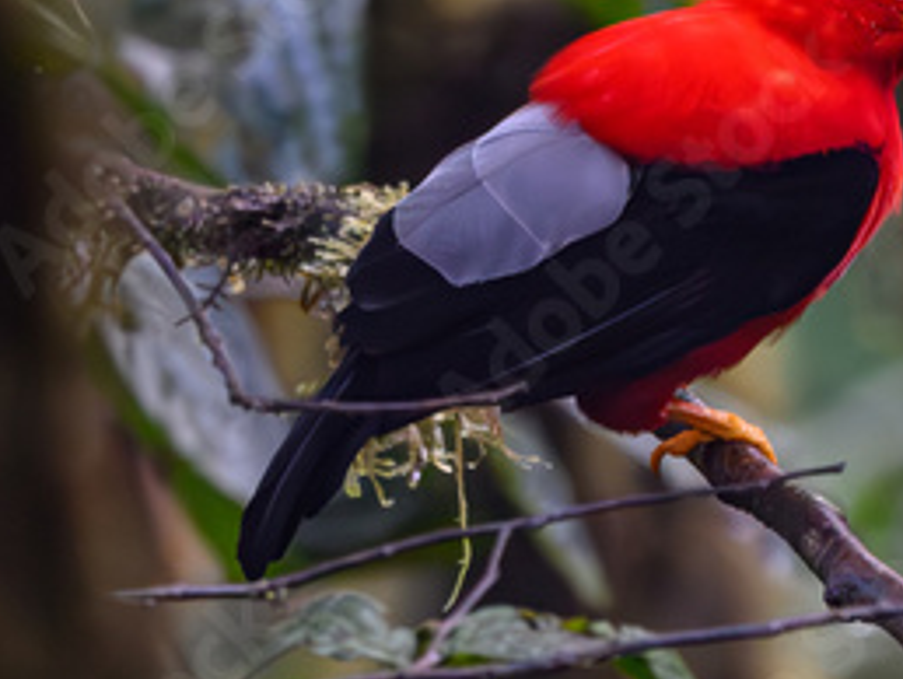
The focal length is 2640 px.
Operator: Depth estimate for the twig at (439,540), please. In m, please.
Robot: 0.709
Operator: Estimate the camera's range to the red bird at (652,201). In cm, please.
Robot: 96.1
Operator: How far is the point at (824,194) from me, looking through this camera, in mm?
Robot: 997
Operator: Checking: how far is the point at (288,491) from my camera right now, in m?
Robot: 0.864
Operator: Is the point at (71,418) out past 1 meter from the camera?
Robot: No.
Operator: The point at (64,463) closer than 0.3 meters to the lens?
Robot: No.
